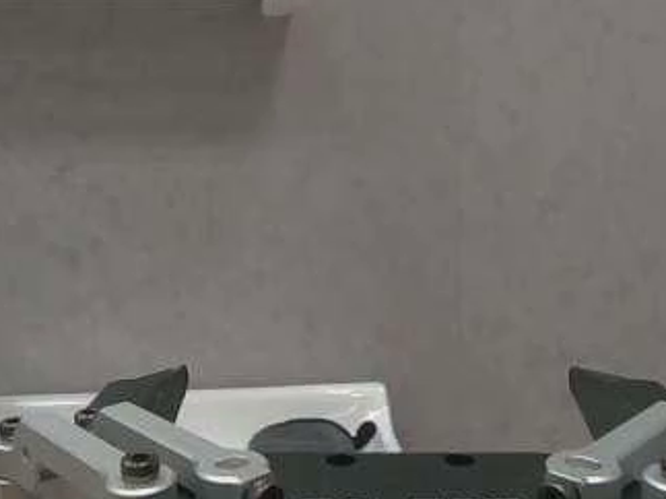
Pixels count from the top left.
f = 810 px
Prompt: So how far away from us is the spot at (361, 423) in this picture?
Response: 755 mm

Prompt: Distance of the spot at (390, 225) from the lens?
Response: 805 mm

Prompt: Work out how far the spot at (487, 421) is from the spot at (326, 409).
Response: 177 mm

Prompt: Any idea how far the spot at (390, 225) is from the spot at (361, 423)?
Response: 194 mm

